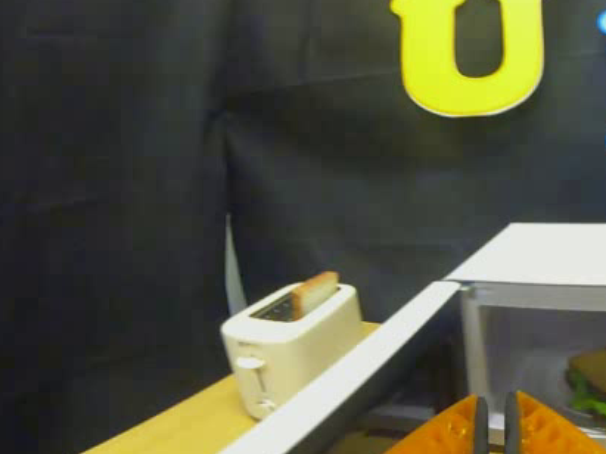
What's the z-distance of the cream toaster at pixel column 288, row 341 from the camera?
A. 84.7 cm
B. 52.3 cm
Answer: B
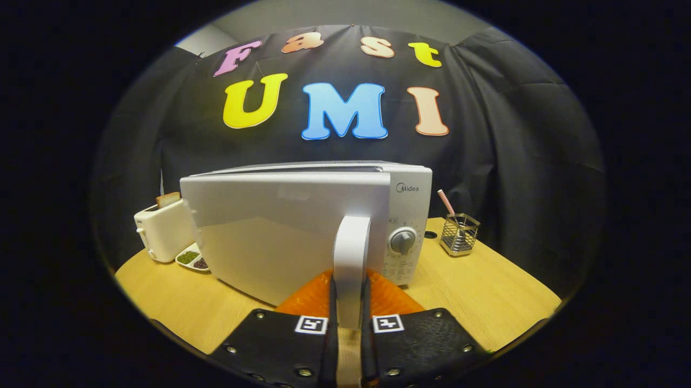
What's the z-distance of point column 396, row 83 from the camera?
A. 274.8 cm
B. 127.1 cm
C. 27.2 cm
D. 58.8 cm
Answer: D
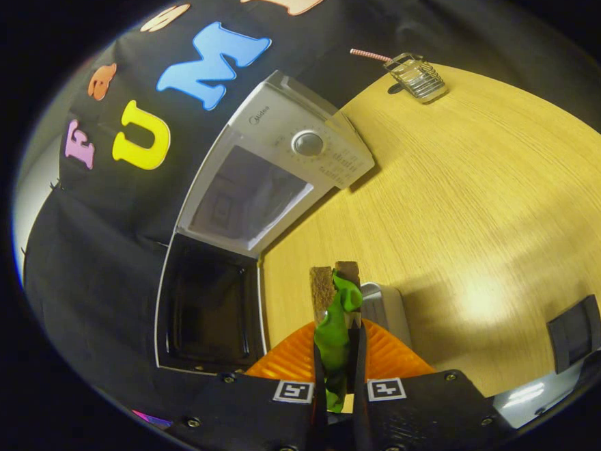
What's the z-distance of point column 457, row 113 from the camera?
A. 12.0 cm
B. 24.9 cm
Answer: B
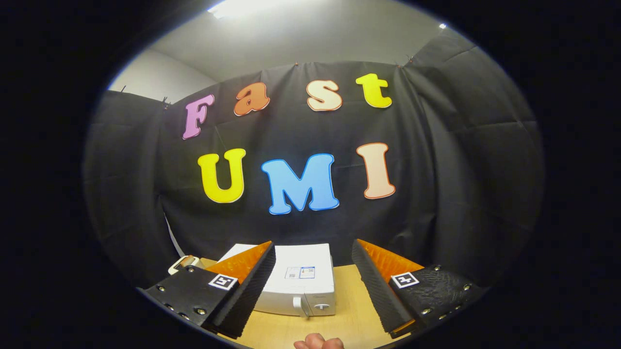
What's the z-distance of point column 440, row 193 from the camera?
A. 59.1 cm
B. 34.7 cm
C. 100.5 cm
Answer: A
